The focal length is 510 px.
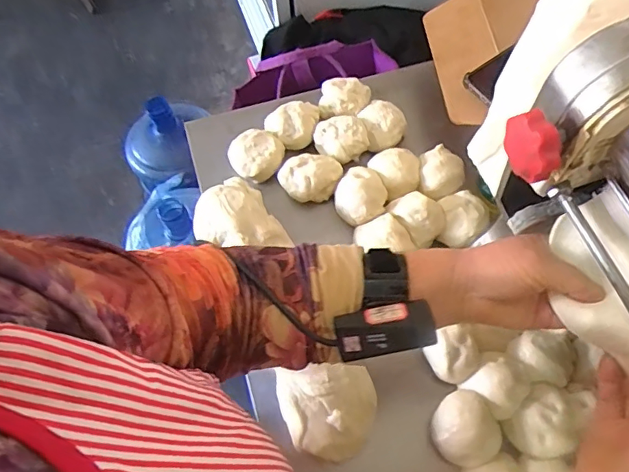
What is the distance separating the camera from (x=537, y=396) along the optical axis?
0.50 m

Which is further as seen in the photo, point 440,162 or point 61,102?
point 61,102

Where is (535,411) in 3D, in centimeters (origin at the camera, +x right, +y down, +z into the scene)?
(21.8, 17.3, 49.0)

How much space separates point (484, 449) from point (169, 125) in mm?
1009

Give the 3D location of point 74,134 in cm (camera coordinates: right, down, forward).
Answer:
(-76.3, -32.5, 166.7)

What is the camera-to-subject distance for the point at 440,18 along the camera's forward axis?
0.69 metres

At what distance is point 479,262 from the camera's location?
1.260ft

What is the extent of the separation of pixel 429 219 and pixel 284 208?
0.613 feet

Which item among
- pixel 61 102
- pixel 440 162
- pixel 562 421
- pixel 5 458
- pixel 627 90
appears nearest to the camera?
pixel 5 458

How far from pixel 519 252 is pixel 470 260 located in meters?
0.04

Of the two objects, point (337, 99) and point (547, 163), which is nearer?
point (547, 163)

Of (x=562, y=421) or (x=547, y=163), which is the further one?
(x=562, y=421)

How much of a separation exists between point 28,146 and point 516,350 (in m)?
1.69

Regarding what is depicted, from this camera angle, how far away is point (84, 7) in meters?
1.82

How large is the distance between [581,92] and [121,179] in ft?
5.21

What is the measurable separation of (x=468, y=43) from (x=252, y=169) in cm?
32.4

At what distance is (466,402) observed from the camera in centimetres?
50.2

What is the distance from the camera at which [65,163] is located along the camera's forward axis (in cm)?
169.2

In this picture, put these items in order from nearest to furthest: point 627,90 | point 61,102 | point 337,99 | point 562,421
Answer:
point 627,90 < point 562,421 < point 337,99 < point 61,102

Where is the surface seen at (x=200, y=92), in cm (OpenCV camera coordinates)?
(-39.9, -50.6, 181.5)

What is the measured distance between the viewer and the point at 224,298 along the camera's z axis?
366mm

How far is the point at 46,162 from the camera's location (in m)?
1.71

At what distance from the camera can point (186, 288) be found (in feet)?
1.12
